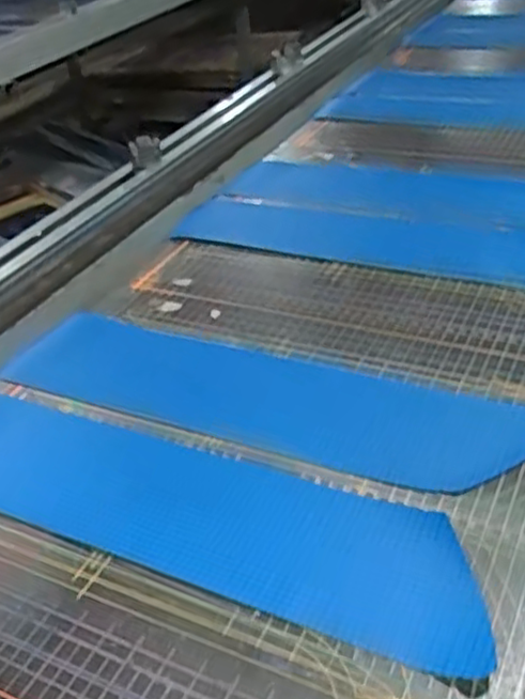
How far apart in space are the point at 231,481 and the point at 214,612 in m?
0.105

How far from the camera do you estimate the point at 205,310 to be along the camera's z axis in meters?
0.644

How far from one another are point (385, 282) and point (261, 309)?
11.6cm

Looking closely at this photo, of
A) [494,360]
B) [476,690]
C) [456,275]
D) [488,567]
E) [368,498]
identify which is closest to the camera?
[476,690]

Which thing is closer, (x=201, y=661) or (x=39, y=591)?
(x=201, y=661)

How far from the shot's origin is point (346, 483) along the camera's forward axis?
0.460 m

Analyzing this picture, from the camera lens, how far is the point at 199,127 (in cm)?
92.6

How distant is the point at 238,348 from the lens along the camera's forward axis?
594 mm

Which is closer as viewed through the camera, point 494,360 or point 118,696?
point 118,696

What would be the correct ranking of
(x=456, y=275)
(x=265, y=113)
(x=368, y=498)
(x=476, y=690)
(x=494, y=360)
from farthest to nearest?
(x=265, y=113) > (x=456, y=275) > (x=494, y=360) > (x=368, y=498) > (x=476, y=690)

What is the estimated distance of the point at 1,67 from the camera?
141.1 centimetres

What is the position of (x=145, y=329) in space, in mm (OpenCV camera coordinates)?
(-102, -16, 630)

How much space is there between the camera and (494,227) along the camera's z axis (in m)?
0.729

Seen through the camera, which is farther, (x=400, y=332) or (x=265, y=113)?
(x=265, y=113)

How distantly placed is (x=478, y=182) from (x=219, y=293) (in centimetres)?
33.8

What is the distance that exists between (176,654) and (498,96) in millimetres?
932

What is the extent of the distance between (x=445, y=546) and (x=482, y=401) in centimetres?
13.8

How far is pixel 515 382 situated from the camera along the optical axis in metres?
0.534

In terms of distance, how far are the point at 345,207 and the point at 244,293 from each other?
20.1 cm

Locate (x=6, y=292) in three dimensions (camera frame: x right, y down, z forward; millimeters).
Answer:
(-237, -52, 672)

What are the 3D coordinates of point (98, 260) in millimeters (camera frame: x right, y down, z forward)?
(-162, -86, 724)

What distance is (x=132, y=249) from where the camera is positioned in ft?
2.430

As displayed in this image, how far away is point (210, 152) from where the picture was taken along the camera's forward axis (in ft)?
3.017
